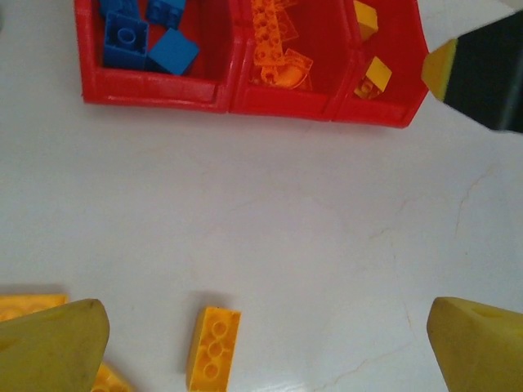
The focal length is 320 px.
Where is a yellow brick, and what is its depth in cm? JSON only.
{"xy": [209, 363], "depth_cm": 25.2}
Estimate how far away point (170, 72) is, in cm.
27.4
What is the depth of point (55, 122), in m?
0.26
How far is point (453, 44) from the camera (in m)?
0.17
